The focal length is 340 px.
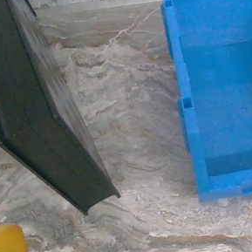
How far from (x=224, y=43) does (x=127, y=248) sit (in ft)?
0.957

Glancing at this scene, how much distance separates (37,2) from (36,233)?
0.390 m

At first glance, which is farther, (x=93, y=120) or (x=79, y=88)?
(x=79, y=88)

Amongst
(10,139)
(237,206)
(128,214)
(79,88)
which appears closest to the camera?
(10,139)

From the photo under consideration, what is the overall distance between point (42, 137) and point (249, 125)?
0.806ft

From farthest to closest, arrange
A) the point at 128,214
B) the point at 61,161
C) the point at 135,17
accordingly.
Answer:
the point at 135,17
the point at 128,214
the point at 61,161

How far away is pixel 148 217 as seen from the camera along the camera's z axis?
377mm

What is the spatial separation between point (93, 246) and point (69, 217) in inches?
1.76

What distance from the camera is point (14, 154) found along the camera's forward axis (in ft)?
0.852

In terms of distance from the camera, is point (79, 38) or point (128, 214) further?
point (79, 38)

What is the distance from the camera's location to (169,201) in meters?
0.380

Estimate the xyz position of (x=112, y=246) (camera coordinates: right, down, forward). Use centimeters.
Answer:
(-1.3, 12.6, 37.2)

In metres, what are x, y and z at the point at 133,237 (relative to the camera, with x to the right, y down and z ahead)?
(0.008, 0.118, 0.371)

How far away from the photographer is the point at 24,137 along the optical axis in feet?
0.844

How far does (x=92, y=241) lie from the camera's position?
0.381 meters

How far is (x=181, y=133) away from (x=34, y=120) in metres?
0.209

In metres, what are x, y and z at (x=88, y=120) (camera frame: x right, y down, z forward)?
(-0.047, -0.007, 0.460)

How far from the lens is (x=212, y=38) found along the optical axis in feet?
1.479

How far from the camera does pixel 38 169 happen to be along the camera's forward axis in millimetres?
291

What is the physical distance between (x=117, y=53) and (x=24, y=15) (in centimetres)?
14.1

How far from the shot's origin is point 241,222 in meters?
0.349

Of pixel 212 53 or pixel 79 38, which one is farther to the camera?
pixel 79 38

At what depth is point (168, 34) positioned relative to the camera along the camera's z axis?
0.380 metres
